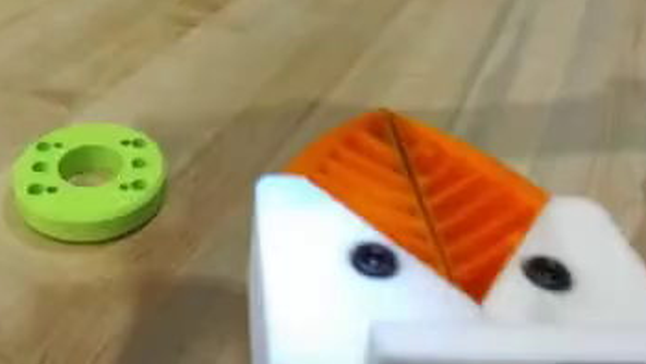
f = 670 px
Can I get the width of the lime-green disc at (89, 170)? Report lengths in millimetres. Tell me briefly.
The lime-green disc at (89, 170) has a width of 84 millimetres.
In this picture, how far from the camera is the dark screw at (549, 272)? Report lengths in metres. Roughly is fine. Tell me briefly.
The depth of the dark screw at (549, 272) is 0.11 metres.
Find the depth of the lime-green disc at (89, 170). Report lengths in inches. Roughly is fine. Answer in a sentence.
From where the picture was taken, the lime-green disc at (89, 170) is about 16 inches away.
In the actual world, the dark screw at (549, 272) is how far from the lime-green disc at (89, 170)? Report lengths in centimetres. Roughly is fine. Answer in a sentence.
Measured in 3D, the distance from the dark screw at (549, 272) to the lime-green disc at (89, 170) is 33 centimetres.
